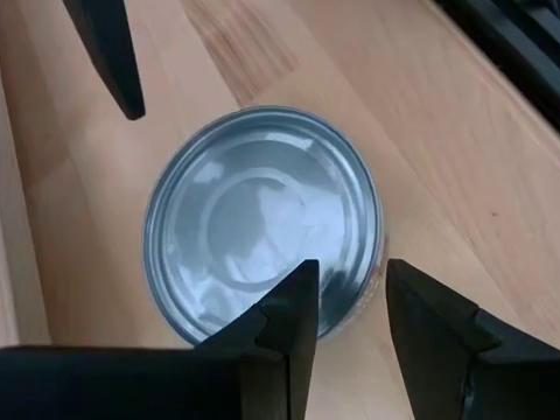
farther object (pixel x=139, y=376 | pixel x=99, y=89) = Pixel x=99, y=89
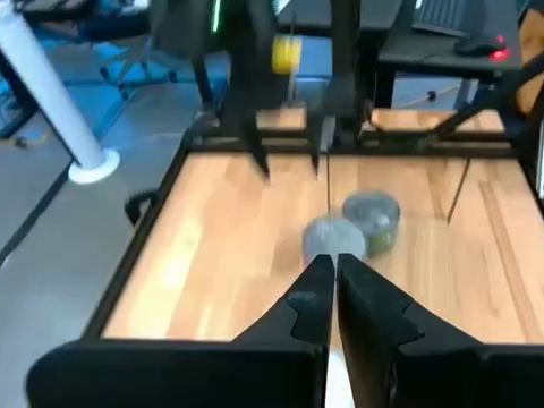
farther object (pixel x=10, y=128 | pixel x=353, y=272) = Pixel x=10, y=128
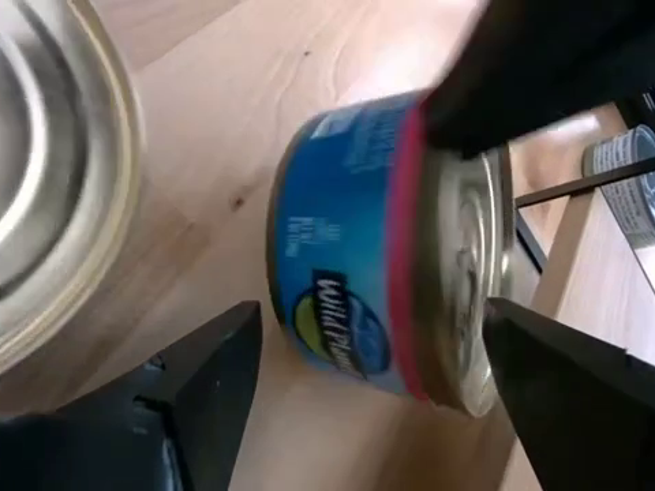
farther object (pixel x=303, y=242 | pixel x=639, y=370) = Pixel x=303, y=242
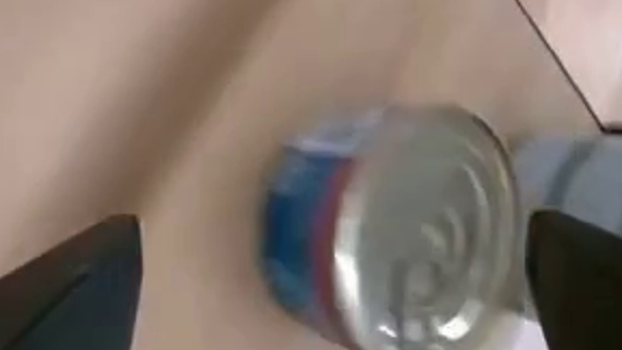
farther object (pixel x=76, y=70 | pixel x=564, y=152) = Pixel x=564, y=152
